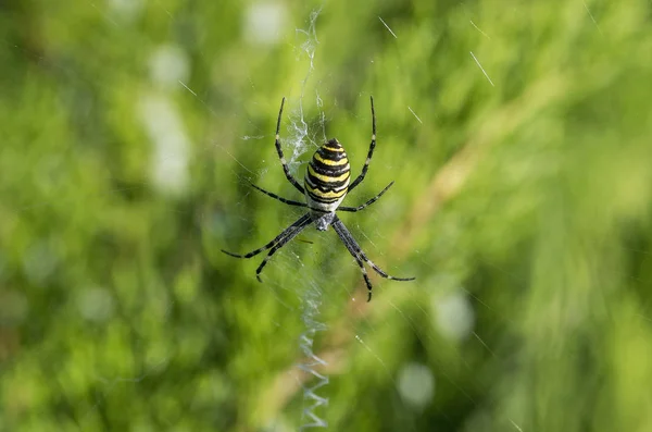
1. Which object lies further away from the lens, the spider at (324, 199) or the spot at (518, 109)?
the spider at (324, 199)
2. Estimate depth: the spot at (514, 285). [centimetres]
approximately 17.0 centimetres
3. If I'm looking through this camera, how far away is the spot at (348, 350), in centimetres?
approximately 15.8 centimetres
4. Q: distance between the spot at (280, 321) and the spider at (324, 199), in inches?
approximately 1.9 inches
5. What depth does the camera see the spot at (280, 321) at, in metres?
approximately 0.153 metres
